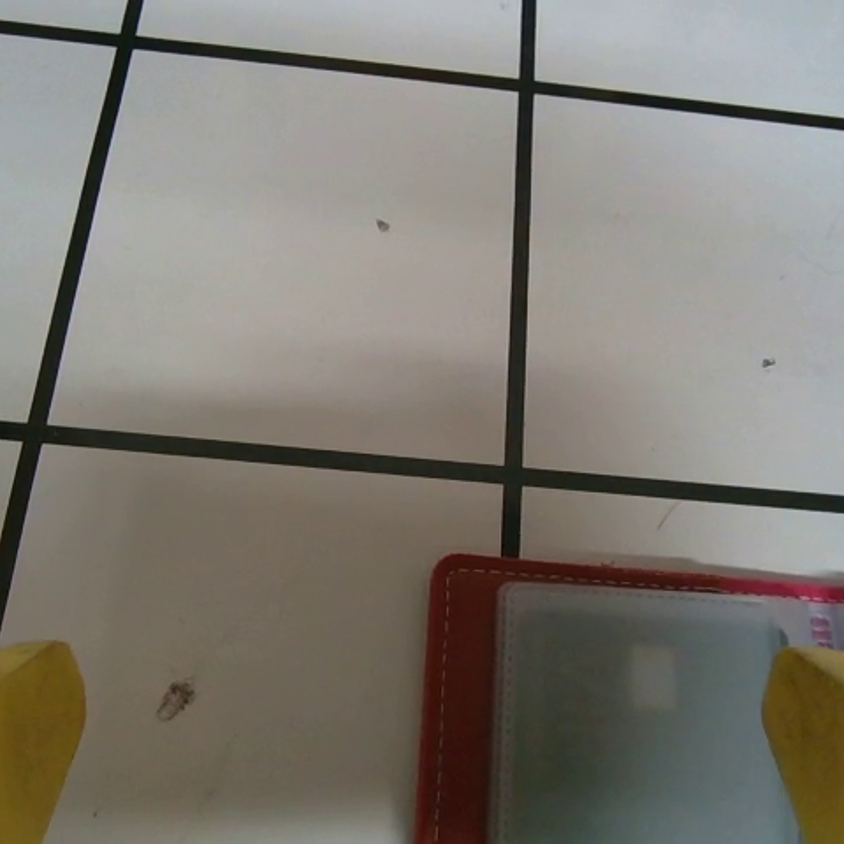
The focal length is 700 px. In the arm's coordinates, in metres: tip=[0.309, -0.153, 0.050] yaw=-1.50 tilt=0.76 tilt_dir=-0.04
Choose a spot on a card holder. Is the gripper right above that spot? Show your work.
Card holder: at (463, 702)
Spot straight below the gripper: (399, 665)
Gap right in the image ≈ 0.013 m
Gap up in the image ≈ -0.007 m
Image right, in the arm's axes = (cos(yaw), sin(yaw)) = (cos(-1.50), sin(-1.50)) = (0.071, -0.997)
Image up, in the arm's axes = (-sin(yaw), cos(yaw)) = (0.997, 0.071)
Move = gap right × image right + gap up × image up = 0.013 × (0.071, -0.997) + (-0.007) × (0.997, 0.071) = (-0.006, -0.013) m
Goal = tip + move = (0.309, -0.153) + (-0.006, -0.013) = (0.303, -0.166) m
Distance to move = √((-0.006)² + (-0.013)²) = 0.014 m
Lined up (within 0.02 m)? 0.014 < 0.02, so yes
